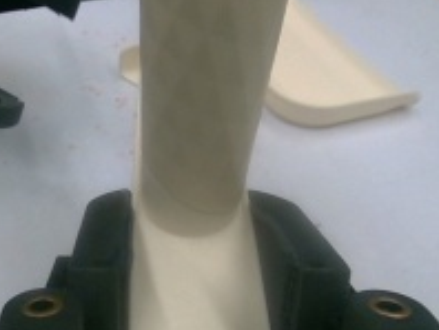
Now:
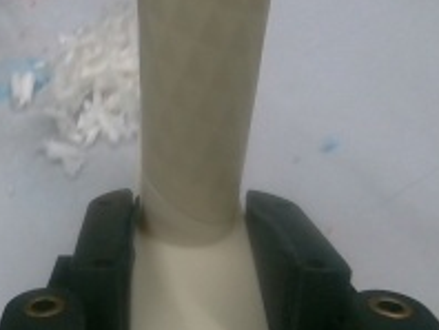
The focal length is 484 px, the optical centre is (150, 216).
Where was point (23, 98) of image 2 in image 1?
out of view
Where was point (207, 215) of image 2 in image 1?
moved
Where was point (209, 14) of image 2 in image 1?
moved
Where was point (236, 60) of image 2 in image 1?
moved
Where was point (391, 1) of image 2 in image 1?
out of view
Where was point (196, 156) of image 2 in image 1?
moved
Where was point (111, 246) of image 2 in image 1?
on the gripper
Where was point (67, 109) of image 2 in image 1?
out of view
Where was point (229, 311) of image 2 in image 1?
moved
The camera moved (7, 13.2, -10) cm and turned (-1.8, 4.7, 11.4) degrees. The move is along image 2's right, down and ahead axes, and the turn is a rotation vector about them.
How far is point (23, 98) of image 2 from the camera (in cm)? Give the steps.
In image 1: out of view, so can't triangulate
Depth ~ 31.0 cm
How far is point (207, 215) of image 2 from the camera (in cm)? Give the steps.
In image 1: it moved, so can't triangulate
Depth ~ 9.5 cm
